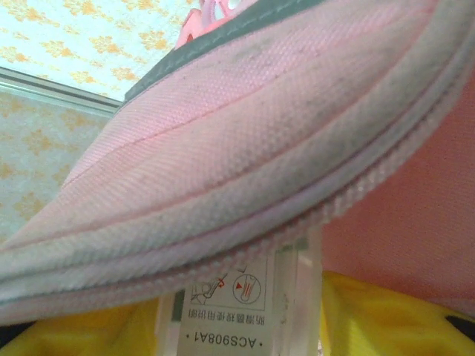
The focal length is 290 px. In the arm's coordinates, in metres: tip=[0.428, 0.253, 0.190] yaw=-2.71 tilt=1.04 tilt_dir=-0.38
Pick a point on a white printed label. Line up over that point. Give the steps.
White printed label: pixel (237, 304)
Where the gripper would land: (241, 284)
Offset right in the picture ~ 0.006 m
Offset up in the picture ~ -0.004 m
Picture right, in the arm's axes = (cos(yaw), sin(yaw)) = (cos(-2.71), sin(-2.71)) = (-0.908, -0.418)
Picture up, in the arm's axes = (-sin(yaw), cos(yaw)) = (0.418, -0.908)
Move = offset right * picture right + offset up * picture up = 0.006 * (-0.908, -0.418) + (-0.004) * (0.418, -0.908) = (-0.007, 0.001) m
Goal = tip + move = (0.428, 0.253) + (-0.007, 0.001) = (0.421, 0.254) m
Distance to move = sqrt((-0.007)**2 + 0.001**2) = 0.007 m
Lined up to begin with (within 0.02 m)? 0.007 < 0.02, so yes
